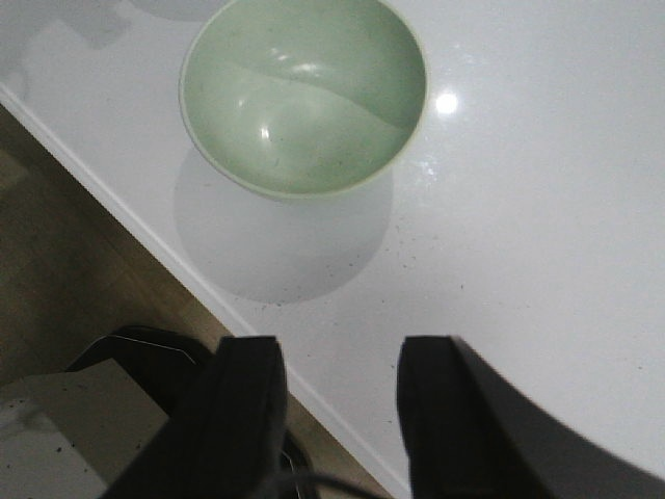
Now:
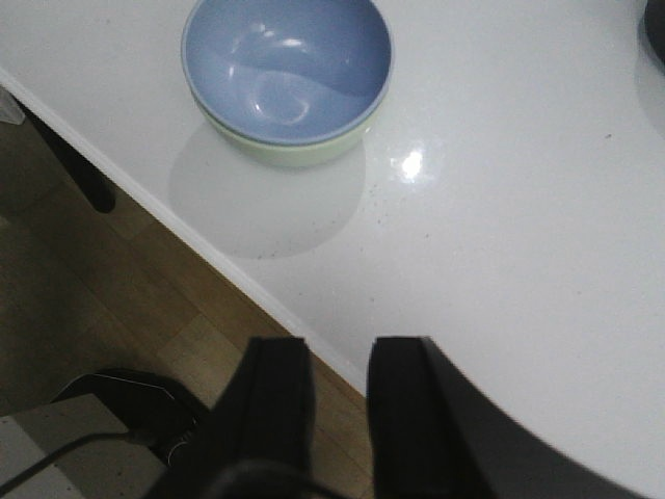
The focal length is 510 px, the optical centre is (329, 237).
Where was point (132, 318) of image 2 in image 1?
[153, 276]
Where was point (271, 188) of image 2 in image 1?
[281, 220]
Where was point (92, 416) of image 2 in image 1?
[112, 384]
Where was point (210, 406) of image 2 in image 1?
hidden
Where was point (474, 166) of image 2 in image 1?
[522, 198]
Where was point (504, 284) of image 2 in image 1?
[550, 349]
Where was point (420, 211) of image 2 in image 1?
[454, 254]
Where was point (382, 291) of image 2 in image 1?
hidden
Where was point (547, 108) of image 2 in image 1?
[616, 122]
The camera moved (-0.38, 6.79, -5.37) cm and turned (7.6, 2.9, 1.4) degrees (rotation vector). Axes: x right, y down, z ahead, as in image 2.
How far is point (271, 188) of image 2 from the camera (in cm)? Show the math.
In image 1: (281, 220)
Lens distortion: small
With the camera's turn undone = (281, 220) rotated by (-7.6, -2.9, -1.4) degrees = (255, 289)
Disparity in y = 289 − 188 = 101 px
Pixels from centre = 289 − 237 = 52 px
Depth = (focal length × move down − pixels from centre × move ahead) / disparity = (510 × 6.79 − 52 × (-5.37)) / 101 = (3462.9 − (-279.24)) / 101 = 3742.14 / 101 = 37.1 cm
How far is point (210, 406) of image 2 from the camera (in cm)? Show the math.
In image 1: hidden, so can't triangulate
Depth by eye ≈ 112.0 cm
